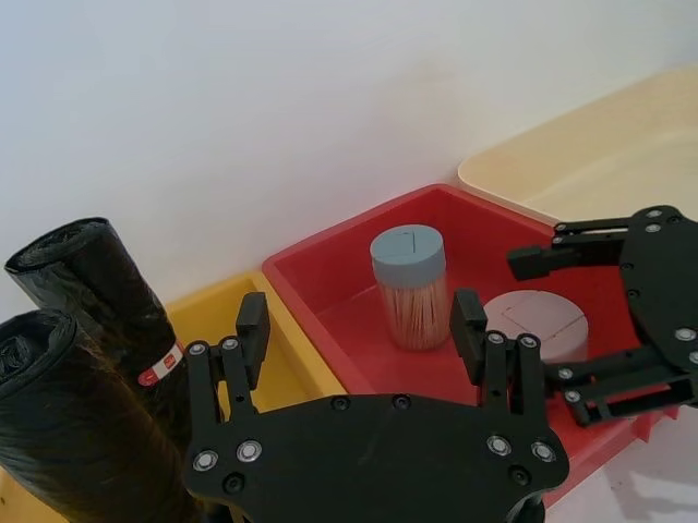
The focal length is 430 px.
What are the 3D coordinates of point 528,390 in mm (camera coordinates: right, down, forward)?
(54, 38, 127)

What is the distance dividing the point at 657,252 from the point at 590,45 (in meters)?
0.404

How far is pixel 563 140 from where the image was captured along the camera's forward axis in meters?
0.472

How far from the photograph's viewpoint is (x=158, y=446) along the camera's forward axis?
17.6cm

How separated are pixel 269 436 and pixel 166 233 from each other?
23.8 cm

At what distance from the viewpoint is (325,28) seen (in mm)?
318

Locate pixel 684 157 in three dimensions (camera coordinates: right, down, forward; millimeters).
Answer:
(379, -119, 478)

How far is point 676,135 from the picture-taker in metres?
0.515

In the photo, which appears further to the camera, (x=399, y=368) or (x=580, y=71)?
(x=580, y=71)

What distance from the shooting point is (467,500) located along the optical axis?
9.7 centimetres

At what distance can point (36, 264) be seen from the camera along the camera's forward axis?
203 millimetres

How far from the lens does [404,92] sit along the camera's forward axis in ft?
1.195

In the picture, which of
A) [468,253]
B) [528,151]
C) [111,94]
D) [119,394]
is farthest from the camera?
[528,151]

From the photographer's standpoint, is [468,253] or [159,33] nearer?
[159,33]

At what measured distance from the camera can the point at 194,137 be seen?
294 mm

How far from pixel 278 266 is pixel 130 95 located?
0.157m

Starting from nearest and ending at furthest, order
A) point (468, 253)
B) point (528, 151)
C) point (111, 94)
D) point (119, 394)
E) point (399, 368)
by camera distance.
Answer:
point (119, 394)
point (111, 94)
point (399, 368)
point (468, 253)
point (528, 151)

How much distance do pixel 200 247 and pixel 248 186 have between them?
0.058 m

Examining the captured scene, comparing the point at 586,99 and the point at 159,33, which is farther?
the point at 586,99

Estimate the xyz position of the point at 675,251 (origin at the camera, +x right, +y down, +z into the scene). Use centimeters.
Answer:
(11.6, -0.4, 15.0)

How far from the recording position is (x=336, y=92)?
33.5 cm

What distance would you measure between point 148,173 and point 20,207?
0.078m

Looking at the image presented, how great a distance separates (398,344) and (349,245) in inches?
3.80
